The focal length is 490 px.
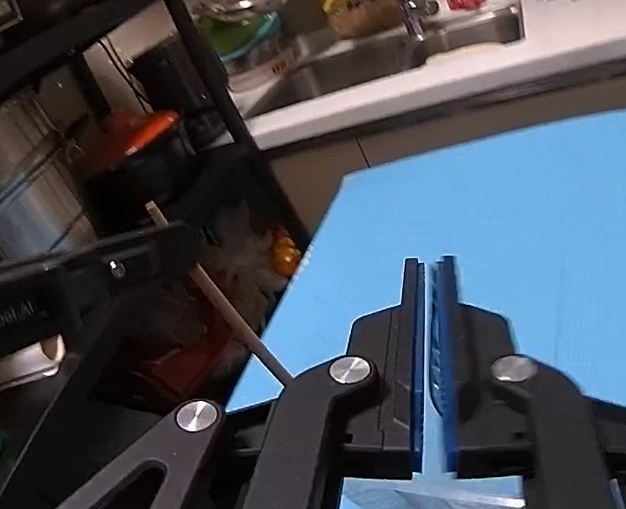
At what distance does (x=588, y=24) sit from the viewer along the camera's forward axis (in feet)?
2.345

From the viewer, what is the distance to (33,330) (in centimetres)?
10.4

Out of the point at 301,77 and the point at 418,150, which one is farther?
the point at 301,77

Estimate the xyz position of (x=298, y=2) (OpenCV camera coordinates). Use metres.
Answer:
(-0.066, -0.721, 1.296)

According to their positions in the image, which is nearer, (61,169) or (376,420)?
(376,420)

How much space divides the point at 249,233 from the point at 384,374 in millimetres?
1085

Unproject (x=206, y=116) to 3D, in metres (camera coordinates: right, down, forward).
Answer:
(-0.237, -0.284, 1.015)

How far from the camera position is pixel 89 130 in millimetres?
856

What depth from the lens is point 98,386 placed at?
2.972ft

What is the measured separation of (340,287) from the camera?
0.580m

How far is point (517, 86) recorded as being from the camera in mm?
740

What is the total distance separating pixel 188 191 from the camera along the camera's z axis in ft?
2.974

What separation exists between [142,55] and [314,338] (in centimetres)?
79.4

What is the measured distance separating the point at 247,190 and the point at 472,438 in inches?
41.43

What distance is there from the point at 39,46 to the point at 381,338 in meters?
0.697

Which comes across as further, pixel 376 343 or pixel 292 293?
pixel 292 293

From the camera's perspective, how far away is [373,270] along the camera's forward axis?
572mm

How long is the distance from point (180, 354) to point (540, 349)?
675 mm

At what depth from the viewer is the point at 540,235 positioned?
1.556 ft

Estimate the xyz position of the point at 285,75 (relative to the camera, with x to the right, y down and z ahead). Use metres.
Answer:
(-0.092, -0.504, 1.346)

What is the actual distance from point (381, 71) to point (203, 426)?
1.127 m

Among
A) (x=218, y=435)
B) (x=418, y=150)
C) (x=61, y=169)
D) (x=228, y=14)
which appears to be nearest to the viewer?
(x=218, y=435)

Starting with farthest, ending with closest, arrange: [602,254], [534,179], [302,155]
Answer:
1. [302,155]
2. [534,179]
3. [602,254]
